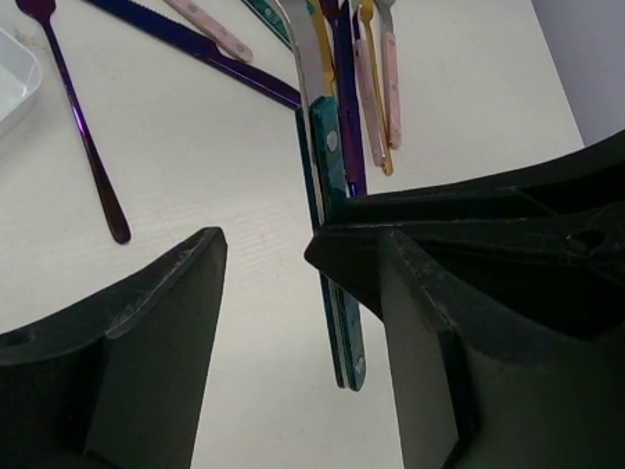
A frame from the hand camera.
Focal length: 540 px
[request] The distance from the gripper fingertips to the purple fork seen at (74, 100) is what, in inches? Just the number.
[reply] 9.9
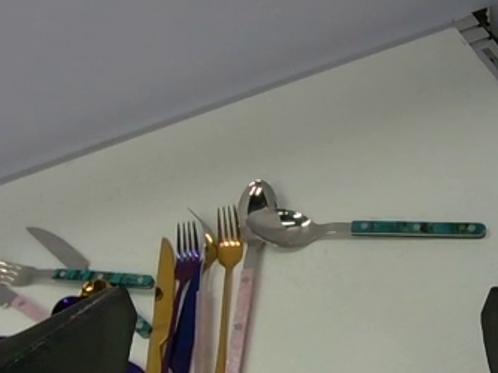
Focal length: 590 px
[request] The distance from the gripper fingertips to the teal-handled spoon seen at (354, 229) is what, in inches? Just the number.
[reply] 14.8
